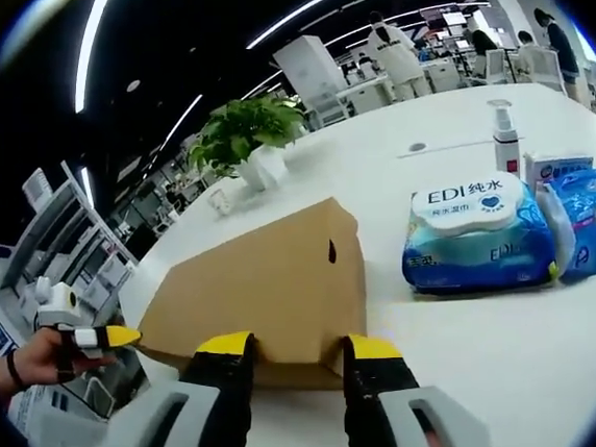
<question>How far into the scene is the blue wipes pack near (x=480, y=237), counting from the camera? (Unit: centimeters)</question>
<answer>about 11.9 centimeters</answer>
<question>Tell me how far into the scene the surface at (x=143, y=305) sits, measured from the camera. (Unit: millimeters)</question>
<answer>about 550 millimeters</answer>
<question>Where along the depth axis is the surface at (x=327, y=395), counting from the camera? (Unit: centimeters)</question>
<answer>about 14.3 centimeters</answer>
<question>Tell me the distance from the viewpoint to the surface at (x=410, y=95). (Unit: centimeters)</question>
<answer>about 208.2 centimeters</answer>
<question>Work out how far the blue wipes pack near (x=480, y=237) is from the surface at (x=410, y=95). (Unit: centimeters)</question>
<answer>about 279.3 centimeters</answer>
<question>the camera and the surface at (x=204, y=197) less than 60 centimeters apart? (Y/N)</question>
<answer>N</answer>
